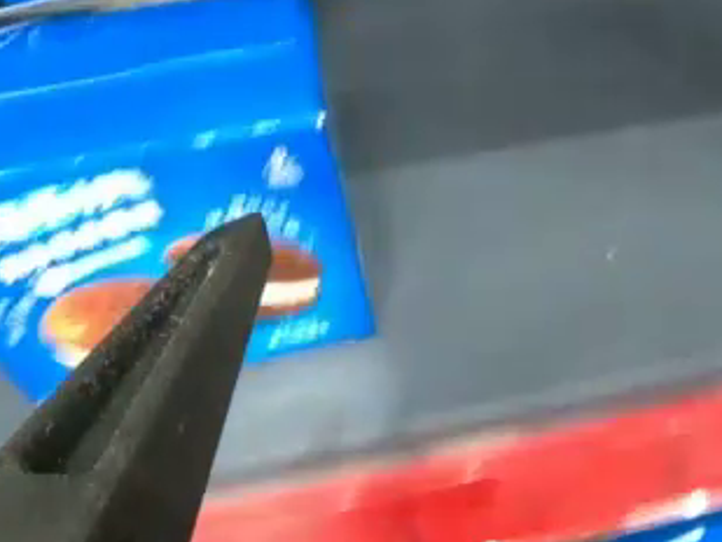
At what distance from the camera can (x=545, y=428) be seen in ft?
0.737

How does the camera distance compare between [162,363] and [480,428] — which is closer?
[162,363]

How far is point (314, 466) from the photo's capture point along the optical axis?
22.9 centimetres

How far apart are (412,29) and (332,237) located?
19.7 centimetres

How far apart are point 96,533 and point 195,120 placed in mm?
137

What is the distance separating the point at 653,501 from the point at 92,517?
202 mm

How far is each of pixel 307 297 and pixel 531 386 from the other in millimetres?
74

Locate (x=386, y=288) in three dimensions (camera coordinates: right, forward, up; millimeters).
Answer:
(10, 270, -6)

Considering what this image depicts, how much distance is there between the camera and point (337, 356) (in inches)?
9.99

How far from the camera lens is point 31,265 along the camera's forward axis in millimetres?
219

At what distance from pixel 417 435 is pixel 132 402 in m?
0.147

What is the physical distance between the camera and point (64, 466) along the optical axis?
0.088 meters

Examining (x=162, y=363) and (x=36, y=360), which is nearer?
(x=162, y=363)

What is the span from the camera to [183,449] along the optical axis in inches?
3.88

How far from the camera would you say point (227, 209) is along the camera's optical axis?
8.33 inches

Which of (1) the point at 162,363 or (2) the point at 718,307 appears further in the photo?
(2) the point at 718,307

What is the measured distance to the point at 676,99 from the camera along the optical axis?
0.315 metres

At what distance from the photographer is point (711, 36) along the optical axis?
1.122 ft

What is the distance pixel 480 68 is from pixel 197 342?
278 mm

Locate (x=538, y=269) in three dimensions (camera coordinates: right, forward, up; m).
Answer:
(0.063, 0.263, 0.001)

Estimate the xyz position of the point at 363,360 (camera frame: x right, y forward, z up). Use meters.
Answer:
(0.002, 0.250, -0.029)
